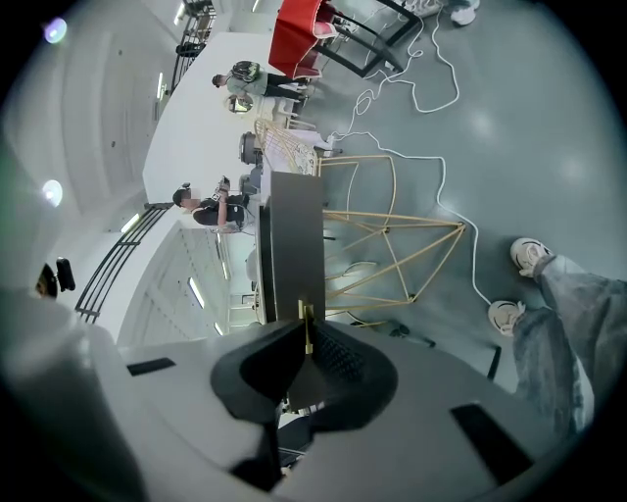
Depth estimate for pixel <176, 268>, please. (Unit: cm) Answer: Around 262.0 centimetres.
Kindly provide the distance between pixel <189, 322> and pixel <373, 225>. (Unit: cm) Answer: Somewhere around 434.4 centimetres.
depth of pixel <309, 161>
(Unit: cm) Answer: Pixel <309, 161> sits about 60.9 centimetres away.
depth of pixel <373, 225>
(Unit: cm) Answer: About 86.2 centimetres.
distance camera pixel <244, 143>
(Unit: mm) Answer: I'd say 2133 millimetres.
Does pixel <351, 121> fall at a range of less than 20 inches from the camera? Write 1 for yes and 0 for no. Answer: 0
